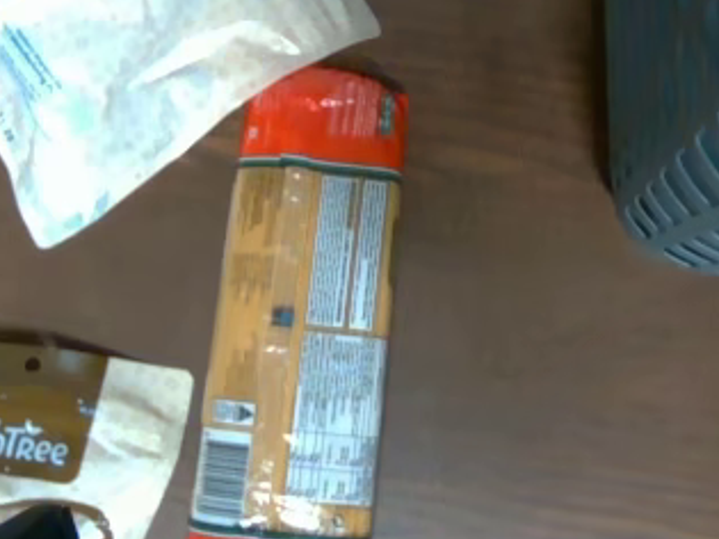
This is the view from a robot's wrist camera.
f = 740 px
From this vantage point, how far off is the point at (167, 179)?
Close to 40.5cm.
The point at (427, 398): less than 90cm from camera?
yes
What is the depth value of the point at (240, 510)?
About 34.6cm.
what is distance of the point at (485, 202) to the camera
Close to 39.7cm.
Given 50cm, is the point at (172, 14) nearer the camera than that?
yes
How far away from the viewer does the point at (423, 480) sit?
Roughly 37.4cm from the viewpoint.
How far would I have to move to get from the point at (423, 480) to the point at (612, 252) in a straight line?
That's roughly 15.5cm.
